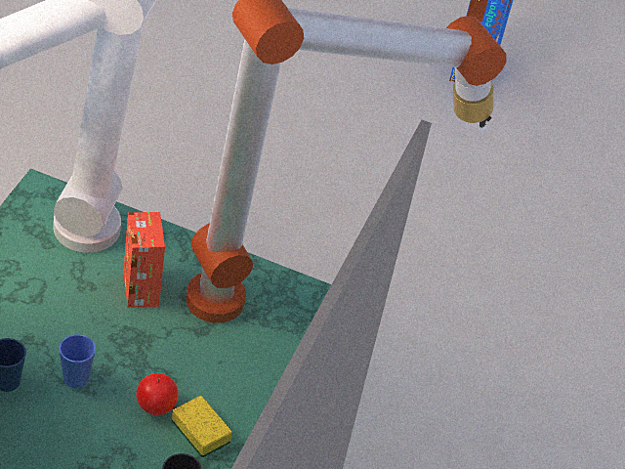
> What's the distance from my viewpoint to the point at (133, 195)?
Looks like 13.9 ft.
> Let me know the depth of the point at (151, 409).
Roughly 9.5 ft.
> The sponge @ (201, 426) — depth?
I'd say 9.5 ft.
